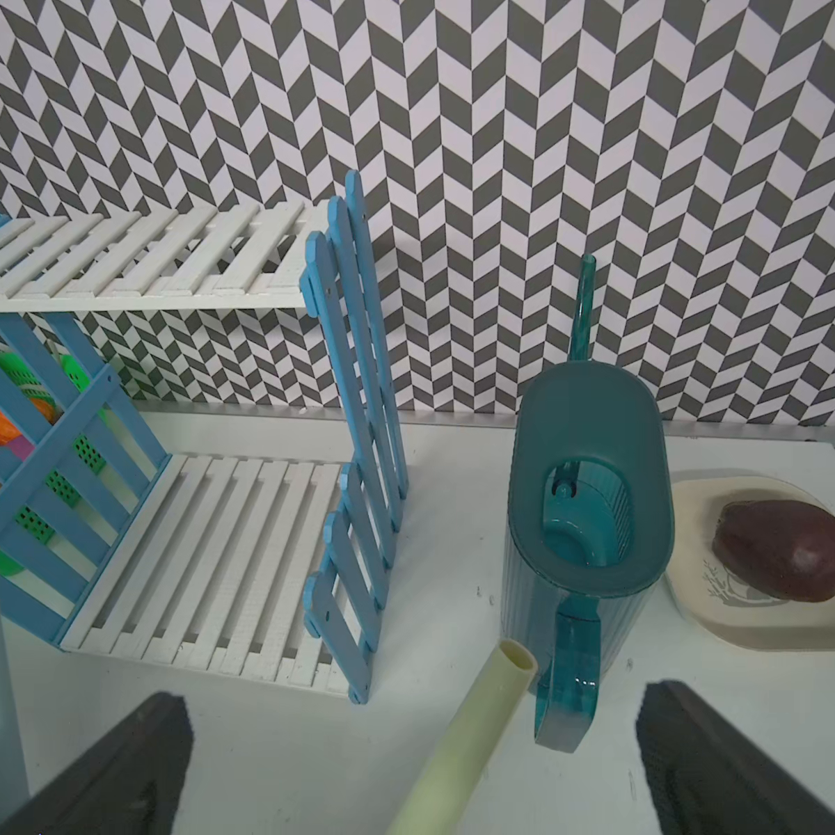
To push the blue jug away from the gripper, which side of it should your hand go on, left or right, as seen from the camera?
left

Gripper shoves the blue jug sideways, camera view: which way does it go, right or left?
right

